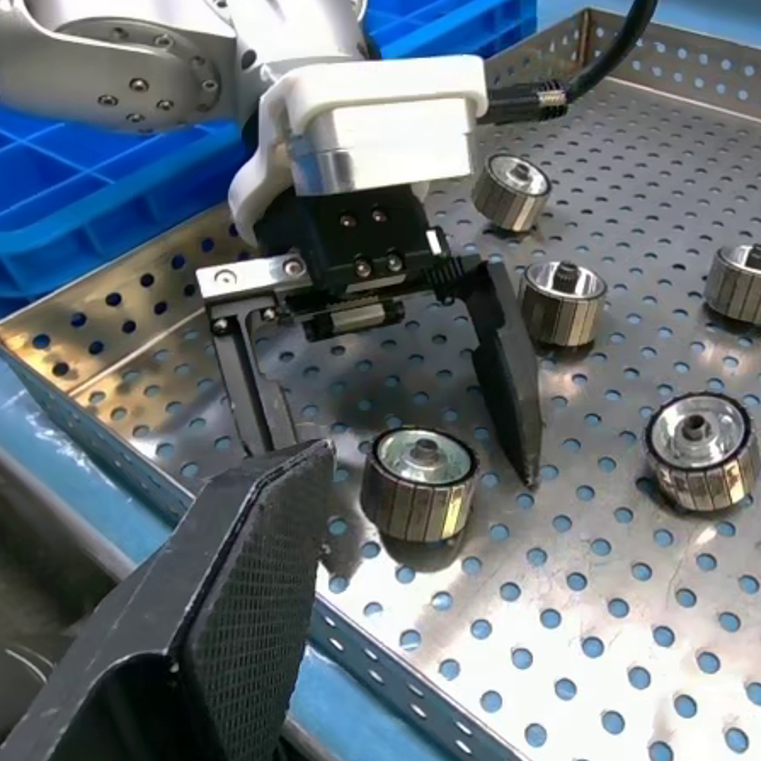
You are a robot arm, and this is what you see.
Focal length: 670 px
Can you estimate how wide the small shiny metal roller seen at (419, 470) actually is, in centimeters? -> 3.6 cm.
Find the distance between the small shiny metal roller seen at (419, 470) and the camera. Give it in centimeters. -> 22.2 cm.
